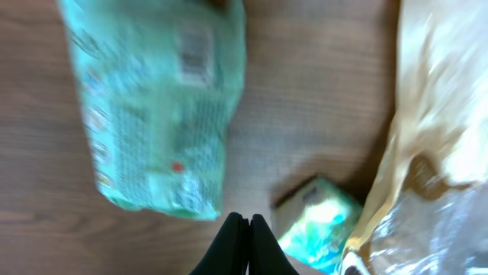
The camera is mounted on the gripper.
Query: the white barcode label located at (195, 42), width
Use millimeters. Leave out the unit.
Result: 15
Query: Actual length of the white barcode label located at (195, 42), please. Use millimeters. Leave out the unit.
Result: 27
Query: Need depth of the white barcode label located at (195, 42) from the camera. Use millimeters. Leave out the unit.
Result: 112
